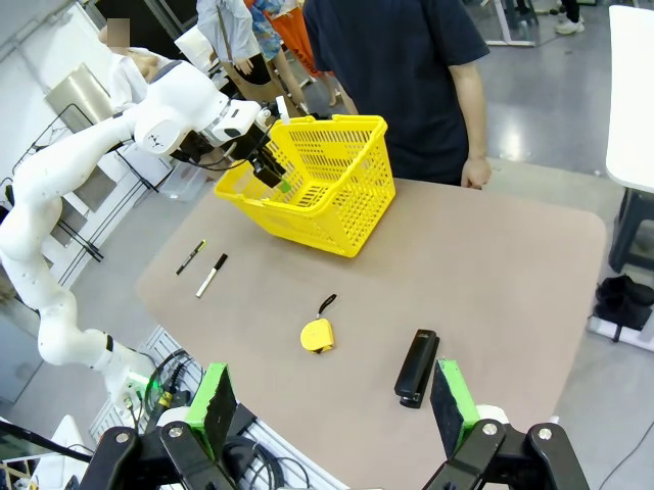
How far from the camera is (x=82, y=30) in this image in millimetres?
2902

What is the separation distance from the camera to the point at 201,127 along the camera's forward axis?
1.993ft

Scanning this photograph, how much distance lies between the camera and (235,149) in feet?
2.145

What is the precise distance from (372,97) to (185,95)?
54.8cm

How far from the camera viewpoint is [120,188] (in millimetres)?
3744

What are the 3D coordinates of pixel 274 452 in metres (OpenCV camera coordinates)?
(-0.116, 0.432, 0.720)

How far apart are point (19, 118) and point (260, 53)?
9.663 feet

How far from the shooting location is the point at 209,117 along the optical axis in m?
0.597

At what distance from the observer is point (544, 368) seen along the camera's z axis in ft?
1.503

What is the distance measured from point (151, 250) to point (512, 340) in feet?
10.610

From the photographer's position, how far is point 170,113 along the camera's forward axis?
0.563 m

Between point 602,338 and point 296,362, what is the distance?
49.28 inches

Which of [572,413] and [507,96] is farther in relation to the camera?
[507,96]

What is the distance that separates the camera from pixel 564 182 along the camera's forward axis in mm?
1643

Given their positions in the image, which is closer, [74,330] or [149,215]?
[74,330]

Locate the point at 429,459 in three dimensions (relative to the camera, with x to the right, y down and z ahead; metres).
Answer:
(0.145, 0.293, 0.457)

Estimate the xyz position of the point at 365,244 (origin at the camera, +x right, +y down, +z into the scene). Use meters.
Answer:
(0.078, -0.019, 0.765)

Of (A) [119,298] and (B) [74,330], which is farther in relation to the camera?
(A) [119,298]

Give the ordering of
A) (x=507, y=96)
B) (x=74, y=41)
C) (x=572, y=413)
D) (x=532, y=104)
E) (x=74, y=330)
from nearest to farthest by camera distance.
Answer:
1. (x=74, y=330)
2. (x=572, y=413)
3. (x=532, y=104)
4. (x=507, y=96)
5. (x=74, y=41)

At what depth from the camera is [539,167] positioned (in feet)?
5.819

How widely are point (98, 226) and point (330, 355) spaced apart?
4014 millimetres

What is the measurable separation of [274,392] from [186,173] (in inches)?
138.65

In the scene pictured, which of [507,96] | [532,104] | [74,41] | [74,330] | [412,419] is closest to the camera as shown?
[412,419]
